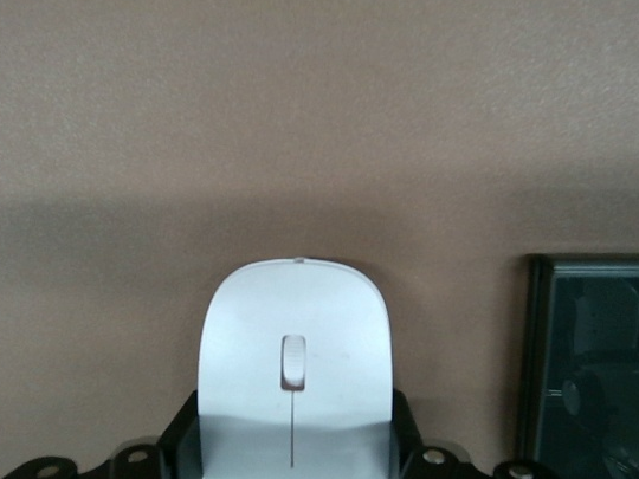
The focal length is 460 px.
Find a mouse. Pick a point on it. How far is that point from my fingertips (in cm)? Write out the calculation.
Where the fingertips would meet: pixel (298, 432), depth ≈ 16.4 cm
Mouse: pixel (295, 371), depth ≈ 13.2 cm
Forward = object depth - fingertip depth = 13.2 - 16.4 = -3.2 cm
Right of the fingertips ≈ 0.1 cm
Down from the fingertips ≈ -3.0 cm
Distance = √(forward² + right² + down²) = √((-3.2)² + 0.1² + (-3.0)²) = 4.4 cm
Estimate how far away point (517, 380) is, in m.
0.145
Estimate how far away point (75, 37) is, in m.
0.133
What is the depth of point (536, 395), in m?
0.132
